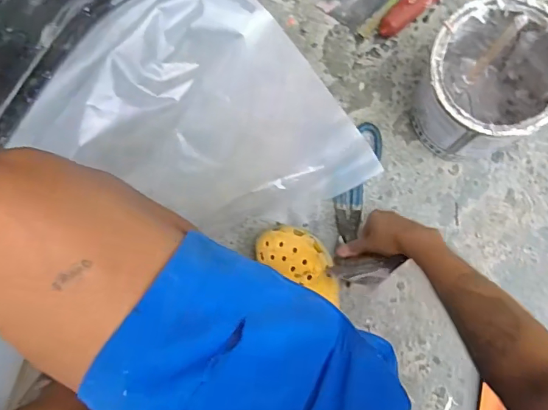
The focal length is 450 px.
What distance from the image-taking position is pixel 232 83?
0.541 metres

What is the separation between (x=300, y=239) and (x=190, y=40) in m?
0.309

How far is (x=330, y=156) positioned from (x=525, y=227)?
0.319m

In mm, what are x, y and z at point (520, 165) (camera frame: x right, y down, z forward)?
(386, -62, 662)

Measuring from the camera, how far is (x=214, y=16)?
0.505 m

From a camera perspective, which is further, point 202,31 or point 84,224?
point 202,31

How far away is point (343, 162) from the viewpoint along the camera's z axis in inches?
27.05

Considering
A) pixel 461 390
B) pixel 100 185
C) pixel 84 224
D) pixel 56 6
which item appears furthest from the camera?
pixel 461 390

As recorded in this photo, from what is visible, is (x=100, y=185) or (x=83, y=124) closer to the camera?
(x=100, y=185)

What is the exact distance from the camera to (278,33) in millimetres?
522

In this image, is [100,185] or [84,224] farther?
[100,185]

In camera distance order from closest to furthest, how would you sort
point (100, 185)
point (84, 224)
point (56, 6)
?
point (84, 224), point (100, 185), point (56, 6)

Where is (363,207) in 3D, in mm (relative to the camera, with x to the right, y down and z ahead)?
(144, 4, 702)

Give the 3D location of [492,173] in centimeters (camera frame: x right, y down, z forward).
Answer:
(34.5, -5.1, 67.2)

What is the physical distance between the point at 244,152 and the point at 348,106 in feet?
0.702

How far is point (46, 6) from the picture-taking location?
50.1 cm

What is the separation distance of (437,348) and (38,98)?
2.064 ft

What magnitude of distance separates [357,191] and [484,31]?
0.949 feet

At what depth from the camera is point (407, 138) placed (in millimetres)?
695

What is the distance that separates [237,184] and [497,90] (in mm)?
415

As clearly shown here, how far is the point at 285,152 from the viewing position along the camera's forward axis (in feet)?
2.079

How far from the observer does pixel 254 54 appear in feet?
1.725

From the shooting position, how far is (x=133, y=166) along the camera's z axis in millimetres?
547
